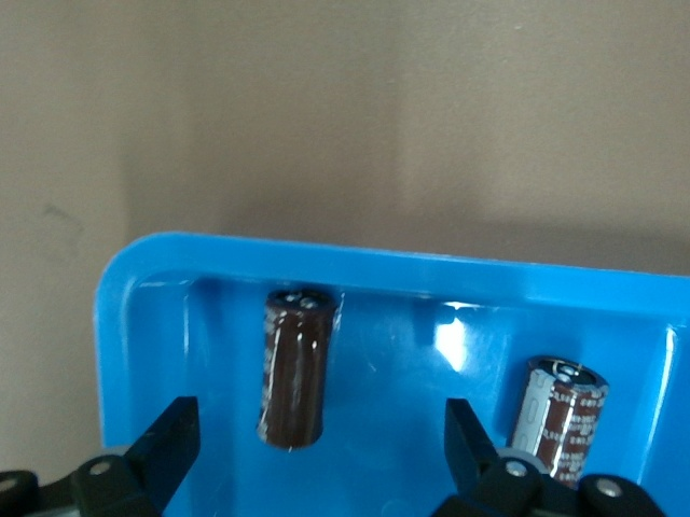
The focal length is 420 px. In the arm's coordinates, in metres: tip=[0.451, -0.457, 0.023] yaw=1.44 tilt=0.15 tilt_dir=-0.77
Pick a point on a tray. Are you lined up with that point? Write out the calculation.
Tray: at (430, 269)
Going straight down, the gripper lands at: (324, 412)
Gap right in the picture ≈ 0.040 m
Gap up in the picture ≈ 0.062 m
Picture right, in the arm's axes = (cos(yaw), sin(yaw)) = (cos(1.44), sin(1.44)) = (0.130, 0.991)
Picture up, in the arm's axes = (-sin(yaw), cos(yaw)) = (-0.991, 0.130)
Move = gap right × picture right + gap up × picture up = 0.040 × (0.130, 0.991) + 0.062 × (-0.991, 0.130) = (-0.056, 0.048) m
Goal = tip + move = (0.451, -0.457) + (-0.056, 0.048) = (0.395, -0.409) m
Length of the move = √((-0.056)² + 0.048²) = 0.074 m
Lined up (within 0.02 m)? 0.074 ≥ 0.02, so no
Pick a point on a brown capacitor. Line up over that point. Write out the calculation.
Brown capacitor: at (293, 366)
Going straight down, the gripper lands at: (324, 412)
Gap right in the picture ≈ -0.010 m
Gap up in the picture ≈ 0.025 m
Picture right, in the arm's axes = (cos(yaw), sin(yaw)) = (cos(1.44), sin(1.44)) = (0.130, 0.991)
Picture up, in the arm's axes = (-sin(yaw), cos(yaw)) = (-0.991, 0.130)
Move = gap right × picture right + gap up × picture up = -0.010 × (0.130, 0.991) + 0.025 × (-0.991, 0.130) = (-0.026, -0.007) m
Goal = tip + move = (0.451, -0.457) + (-0.026, -0.007) = (0.425, -0.464) m
Length of the move = √((-0.026)² + (-0.007)²) = 0.027 m
Already lined up (within 0.02 m)? 0.027 ≥ 0.02, so no
